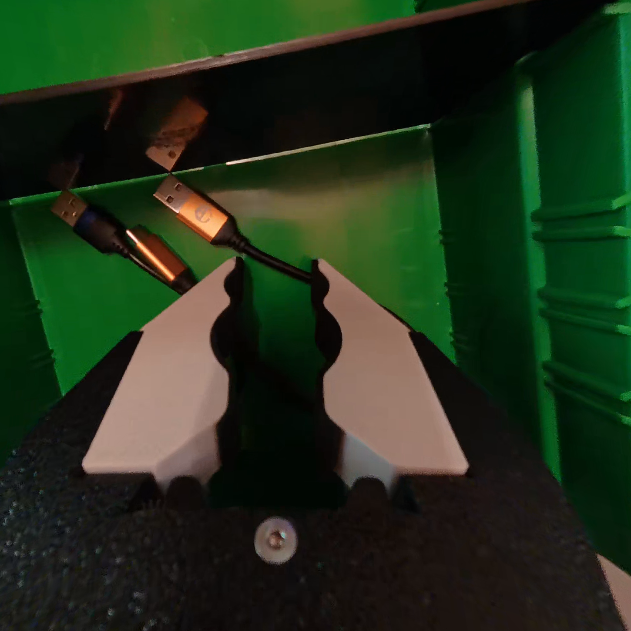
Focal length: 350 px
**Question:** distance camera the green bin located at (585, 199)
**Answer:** Approximately 9.5 cm.

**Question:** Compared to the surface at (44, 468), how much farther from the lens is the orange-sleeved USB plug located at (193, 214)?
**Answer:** Approximately 8.1 cm.

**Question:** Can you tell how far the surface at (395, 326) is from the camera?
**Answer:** Approximately 10.1 cm.

